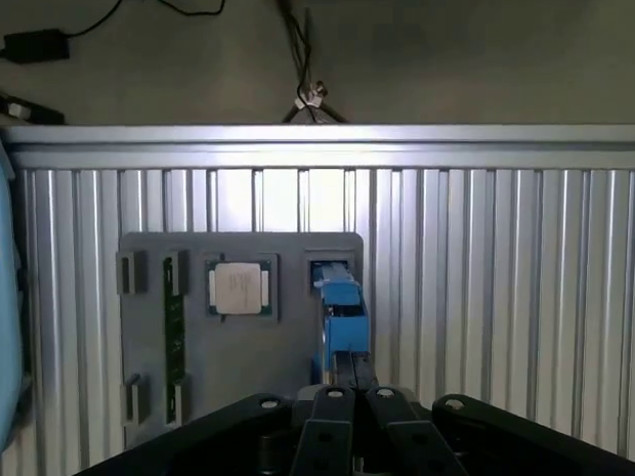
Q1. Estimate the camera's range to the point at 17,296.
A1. Approx. 32.1 centimeters

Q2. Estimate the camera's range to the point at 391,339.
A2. Approx. 34.5 centimeters

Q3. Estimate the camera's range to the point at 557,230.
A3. Approx. 33.8 centimeters

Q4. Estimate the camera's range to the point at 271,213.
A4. Approx. 34.4 centimeters

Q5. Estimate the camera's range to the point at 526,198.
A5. Approx. 33.8 centimeters

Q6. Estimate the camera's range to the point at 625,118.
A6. Approx. 112.4 centimeters

